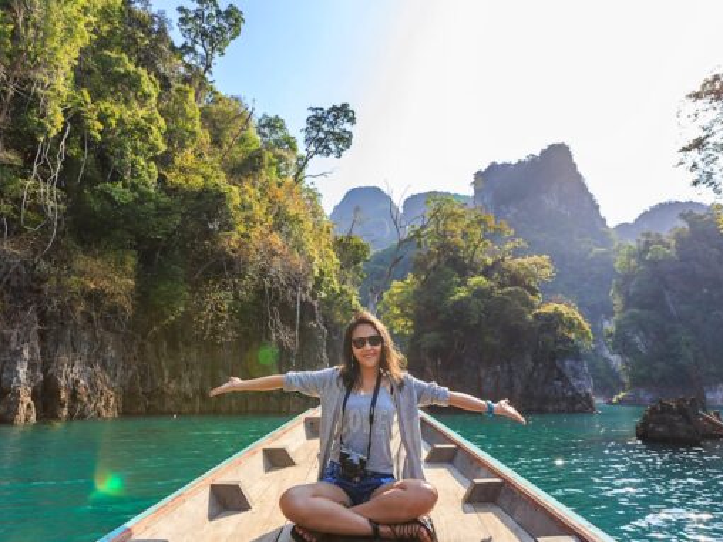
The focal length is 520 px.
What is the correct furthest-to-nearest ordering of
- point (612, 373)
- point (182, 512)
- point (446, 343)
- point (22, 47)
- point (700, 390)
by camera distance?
point (612, 373) > point (700, 390) > point (446, 343) > point (22, 47) > point (182, 512)

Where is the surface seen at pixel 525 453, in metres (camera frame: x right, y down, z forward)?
(4.01, 4.45, 12.69)

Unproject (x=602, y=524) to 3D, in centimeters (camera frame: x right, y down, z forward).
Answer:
(291, 306, 627)

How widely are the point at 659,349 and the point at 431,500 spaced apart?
207ft

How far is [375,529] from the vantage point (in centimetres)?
255

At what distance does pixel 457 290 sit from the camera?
1446 inches

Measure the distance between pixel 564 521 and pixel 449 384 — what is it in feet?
127

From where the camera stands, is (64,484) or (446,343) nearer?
(64,484)

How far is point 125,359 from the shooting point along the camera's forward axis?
1861 centimetres

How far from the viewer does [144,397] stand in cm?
1896

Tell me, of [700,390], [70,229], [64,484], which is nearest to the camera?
[64,484]

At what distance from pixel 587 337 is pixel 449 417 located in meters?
14.4

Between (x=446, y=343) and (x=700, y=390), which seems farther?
(x=700, y=390)

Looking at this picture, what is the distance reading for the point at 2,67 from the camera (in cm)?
1442

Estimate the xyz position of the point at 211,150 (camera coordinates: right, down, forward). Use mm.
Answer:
(-6613, -5332, 23092)

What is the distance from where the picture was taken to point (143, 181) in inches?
708

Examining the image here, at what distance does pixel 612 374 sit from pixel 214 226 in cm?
6641

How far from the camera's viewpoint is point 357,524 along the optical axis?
8.32 ft

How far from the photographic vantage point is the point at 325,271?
26.6 m

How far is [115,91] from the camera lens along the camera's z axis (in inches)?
712

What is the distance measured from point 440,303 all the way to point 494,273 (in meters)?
5.42

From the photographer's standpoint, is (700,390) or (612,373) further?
(612,373)

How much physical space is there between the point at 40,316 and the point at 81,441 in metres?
7.45
